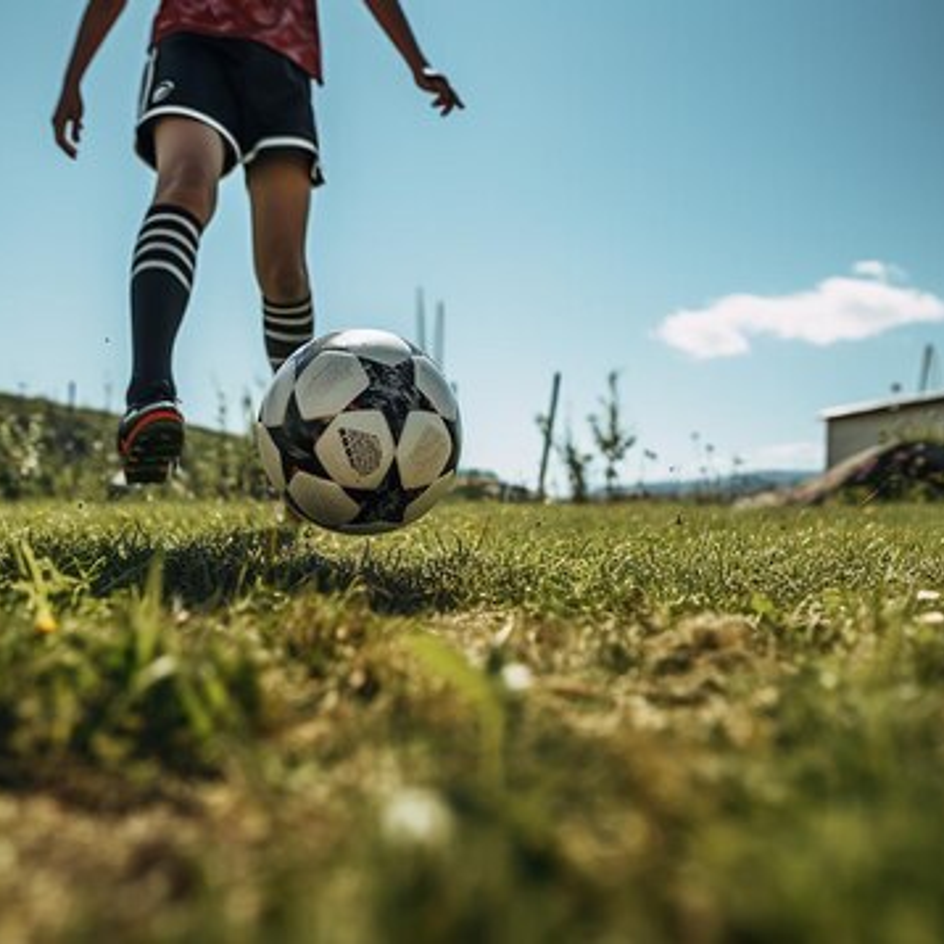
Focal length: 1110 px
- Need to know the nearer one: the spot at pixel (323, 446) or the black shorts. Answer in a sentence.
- Of the spot at pixel (323, 446) and the black shorts, nearest the camera position is the spot at pixel (323, 446).
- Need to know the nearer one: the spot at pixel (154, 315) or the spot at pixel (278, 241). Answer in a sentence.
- Of the spot at pixel (154, 315) and the spot at pixel (278, 241), nearest the camera position is the spot at pixel (154, 315).
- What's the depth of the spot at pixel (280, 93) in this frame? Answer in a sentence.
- The picture puts the spot at pixel (280, 93) at a depth of 1.76 m.
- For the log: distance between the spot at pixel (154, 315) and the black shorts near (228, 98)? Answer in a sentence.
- In the real scene, the spot at pixel (154, 315) and the black shorts near (228, 98) are separated by 0.43 m, point to point.
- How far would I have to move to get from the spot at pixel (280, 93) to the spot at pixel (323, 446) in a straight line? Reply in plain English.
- Straight-line distance, the spot at pixel (280, 93) to the spot at pixel (323, 446): 0.68 m.
